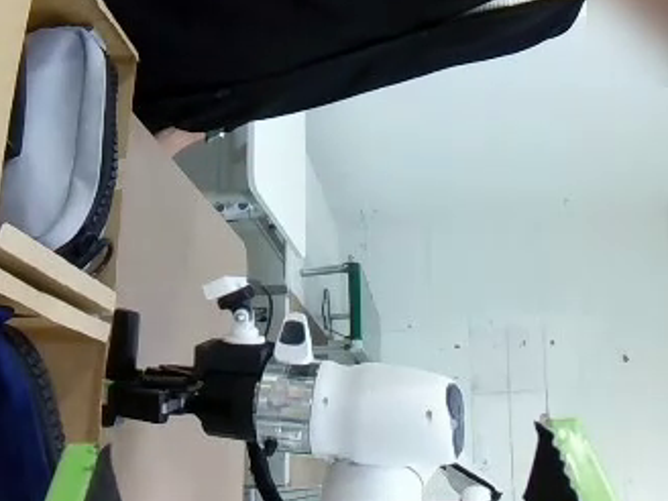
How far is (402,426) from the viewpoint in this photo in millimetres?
605

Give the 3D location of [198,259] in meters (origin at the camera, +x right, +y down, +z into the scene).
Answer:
(-0.194, 0.013, 1.050)

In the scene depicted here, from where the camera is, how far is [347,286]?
2344mm

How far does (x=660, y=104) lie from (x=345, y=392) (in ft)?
8.186

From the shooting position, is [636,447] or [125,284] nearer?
[125,284]

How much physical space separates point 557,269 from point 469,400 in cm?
74.7

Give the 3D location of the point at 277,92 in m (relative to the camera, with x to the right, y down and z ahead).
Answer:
(-0.066, -0.190, 0.875)

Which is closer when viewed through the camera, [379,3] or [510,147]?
[379,3]

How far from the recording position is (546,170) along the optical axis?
10.580ft

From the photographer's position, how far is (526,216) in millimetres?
3525

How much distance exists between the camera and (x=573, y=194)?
340.0 cm

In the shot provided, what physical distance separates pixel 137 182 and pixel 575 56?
201.5 centimetres

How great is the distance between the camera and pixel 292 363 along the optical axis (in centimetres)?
64.4

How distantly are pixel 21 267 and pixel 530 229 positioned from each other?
3275 mm

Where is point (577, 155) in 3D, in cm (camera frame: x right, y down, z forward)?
(106.4, -41.3, 309.5)

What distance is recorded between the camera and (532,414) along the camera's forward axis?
10.690ft

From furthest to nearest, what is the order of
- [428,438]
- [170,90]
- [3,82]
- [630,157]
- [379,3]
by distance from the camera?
[630,157]
[170,90]
[379,3]
[428,438]
[3,82]

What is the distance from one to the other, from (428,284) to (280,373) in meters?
2.926

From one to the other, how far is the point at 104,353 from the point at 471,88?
235.6 cm

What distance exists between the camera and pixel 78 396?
55.3 centimetres

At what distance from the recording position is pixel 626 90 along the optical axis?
2.606 metres

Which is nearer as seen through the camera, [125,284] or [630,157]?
[125,284]

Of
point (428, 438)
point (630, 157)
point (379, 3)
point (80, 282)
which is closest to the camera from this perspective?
point (80, 282)
